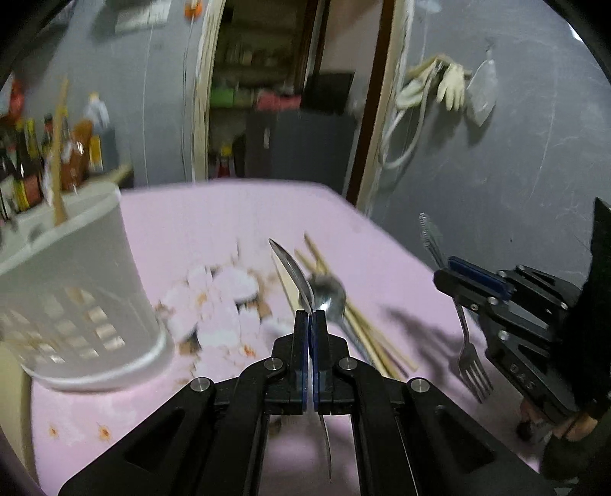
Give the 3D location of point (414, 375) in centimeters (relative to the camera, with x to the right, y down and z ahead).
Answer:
(9.4, 10.4, 17.2)

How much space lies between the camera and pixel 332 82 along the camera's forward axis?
3.661 ft

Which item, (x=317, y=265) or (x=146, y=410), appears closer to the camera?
(x=146, y=410)

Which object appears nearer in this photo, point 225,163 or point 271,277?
point 271,277

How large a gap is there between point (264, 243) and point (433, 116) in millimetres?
887

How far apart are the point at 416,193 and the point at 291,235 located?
2.614 feet

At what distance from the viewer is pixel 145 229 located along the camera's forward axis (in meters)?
0.279

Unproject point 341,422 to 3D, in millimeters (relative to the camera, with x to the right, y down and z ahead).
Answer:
(25, 119, 137)

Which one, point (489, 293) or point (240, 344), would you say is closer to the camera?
point (489, 293)

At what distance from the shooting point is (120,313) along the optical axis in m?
0.102

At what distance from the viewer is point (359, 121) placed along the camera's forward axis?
111.5 centimetres

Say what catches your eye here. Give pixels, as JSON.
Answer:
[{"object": "white slotted holder", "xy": [76, 289]}, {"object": "spoon", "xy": [294, 275]}]

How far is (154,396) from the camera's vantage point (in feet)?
0.405

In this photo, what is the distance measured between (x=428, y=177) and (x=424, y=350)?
0.842 metres

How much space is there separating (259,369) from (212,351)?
114 millimetres

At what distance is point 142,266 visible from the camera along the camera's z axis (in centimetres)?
22.5

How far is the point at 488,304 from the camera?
0.118 meters

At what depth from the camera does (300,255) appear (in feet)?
0.941
